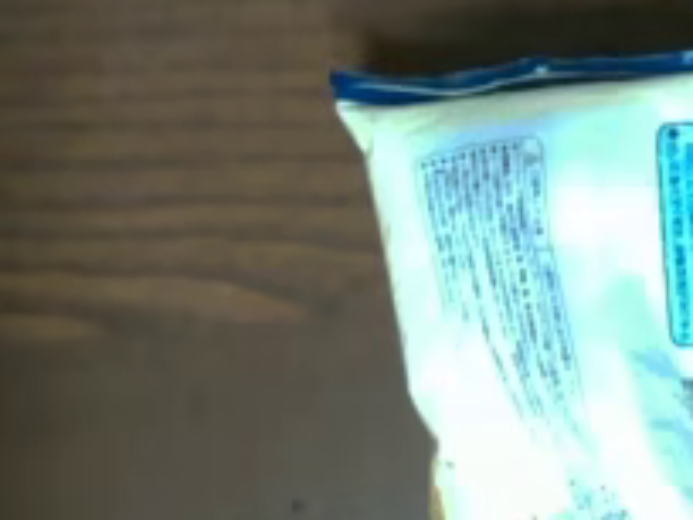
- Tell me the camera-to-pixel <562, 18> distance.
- Roughly 32.4cm from the viewpoint.
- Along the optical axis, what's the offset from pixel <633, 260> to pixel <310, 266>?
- 5.8cm, approximately.
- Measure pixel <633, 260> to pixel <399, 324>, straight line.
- Somewhere around 6.5cm.
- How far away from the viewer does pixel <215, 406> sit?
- I'd estimate 34.0cm.
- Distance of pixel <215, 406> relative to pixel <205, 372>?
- Estimated: 1.0cm.
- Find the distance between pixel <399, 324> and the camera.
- It's about 30.0cm away.
